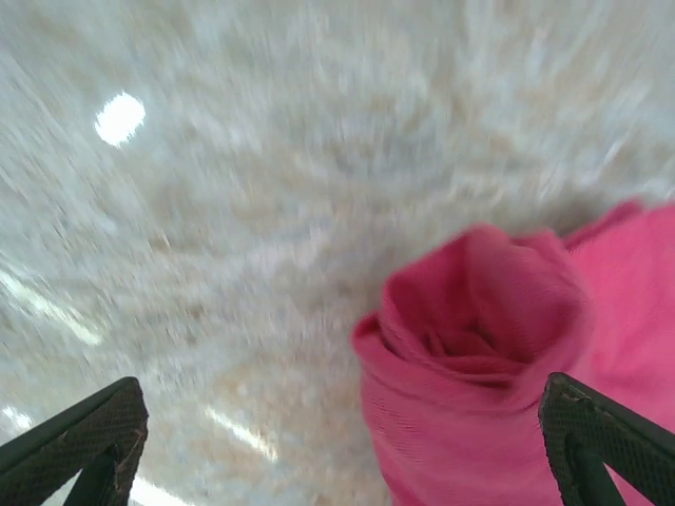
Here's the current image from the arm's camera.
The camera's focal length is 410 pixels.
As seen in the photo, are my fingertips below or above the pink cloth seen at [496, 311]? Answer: below
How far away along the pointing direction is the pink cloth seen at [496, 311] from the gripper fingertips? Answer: 9.8 cm
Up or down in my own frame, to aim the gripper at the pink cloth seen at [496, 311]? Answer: down
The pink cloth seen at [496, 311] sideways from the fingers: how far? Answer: 7.5 cm to the right
